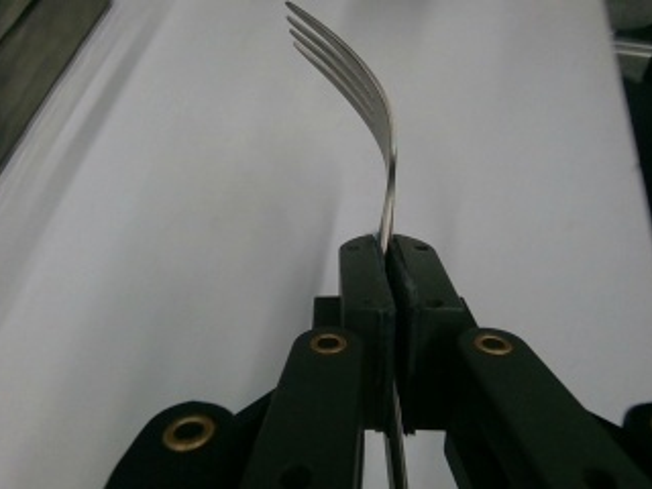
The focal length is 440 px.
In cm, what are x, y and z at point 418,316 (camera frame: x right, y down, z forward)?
(1.6, 1.2, 7.6)

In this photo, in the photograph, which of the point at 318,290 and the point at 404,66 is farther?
the point at 404,66

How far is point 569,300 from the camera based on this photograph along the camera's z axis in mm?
154

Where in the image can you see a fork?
(361,96)

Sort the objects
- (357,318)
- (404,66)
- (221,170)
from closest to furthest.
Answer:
(357,318) → (221,170) → (404,66)

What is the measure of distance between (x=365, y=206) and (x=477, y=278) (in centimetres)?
5.1

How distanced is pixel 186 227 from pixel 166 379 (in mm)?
59

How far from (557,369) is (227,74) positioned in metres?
0.191

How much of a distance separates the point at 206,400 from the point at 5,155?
0.138 m

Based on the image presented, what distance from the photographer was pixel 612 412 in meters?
0.135

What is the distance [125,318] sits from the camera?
157mm

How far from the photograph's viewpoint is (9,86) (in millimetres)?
185

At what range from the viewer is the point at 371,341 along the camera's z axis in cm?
7.8

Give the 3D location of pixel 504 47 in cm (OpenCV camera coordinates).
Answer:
(9.1, -10.1, 22.1)

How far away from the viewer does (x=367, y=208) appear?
0.176 meters

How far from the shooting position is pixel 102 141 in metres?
0.197

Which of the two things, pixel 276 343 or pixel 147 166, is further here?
pixel 147 166

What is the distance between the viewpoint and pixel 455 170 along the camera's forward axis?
0.605 ft
